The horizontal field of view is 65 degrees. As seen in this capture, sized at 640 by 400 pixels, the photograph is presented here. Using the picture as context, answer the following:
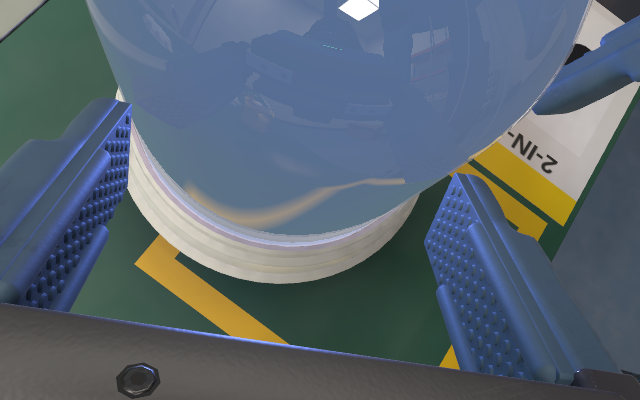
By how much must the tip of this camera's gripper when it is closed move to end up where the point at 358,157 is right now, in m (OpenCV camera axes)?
(0.017, -0.003, -0.041)

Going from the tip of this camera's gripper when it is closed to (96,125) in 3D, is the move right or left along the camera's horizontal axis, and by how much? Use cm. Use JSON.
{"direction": "left", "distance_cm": 4.6}

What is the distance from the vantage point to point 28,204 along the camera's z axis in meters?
0.09

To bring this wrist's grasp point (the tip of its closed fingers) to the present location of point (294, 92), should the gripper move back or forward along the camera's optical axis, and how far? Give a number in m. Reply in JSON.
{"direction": "back", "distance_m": 0.054}

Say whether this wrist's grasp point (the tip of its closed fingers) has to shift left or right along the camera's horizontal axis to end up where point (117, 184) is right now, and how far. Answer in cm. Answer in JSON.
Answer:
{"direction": "left", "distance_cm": 4.6}

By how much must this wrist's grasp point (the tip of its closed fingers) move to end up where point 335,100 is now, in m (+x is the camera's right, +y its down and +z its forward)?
(0.012, -0.013, -0.054)

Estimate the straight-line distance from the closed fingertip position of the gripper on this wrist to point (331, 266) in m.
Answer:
0.10

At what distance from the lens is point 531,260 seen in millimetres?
119

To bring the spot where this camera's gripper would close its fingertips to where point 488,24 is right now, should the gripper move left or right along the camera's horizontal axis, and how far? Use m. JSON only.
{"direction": "right", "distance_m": 0.041}

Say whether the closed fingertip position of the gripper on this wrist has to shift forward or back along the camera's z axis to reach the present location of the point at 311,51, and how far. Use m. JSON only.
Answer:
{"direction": "back", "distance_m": 0.060}

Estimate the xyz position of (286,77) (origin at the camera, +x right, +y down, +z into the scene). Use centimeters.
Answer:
(-0.6, -2.4, 9.7)

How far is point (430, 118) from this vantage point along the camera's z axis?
0.349ft

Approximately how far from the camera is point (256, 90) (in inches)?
3.95

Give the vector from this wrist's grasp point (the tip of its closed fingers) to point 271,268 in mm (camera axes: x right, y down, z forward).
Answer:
(-14, 38, 78)

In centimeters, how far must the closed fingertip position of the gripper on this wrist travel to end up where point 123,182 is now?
4.8

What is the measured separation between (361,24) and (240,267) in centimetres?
16.4

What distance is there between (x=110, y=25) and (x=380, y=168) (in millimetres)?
69

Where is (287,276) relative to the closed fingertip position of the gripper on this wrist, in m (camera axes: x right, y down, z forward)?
(-0.007, 0.043, 0.088)

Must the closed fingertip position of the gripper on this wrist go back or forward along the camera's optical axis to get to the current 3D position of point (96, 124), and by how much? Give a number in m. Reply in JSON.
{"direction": "back", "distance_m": 0.030}
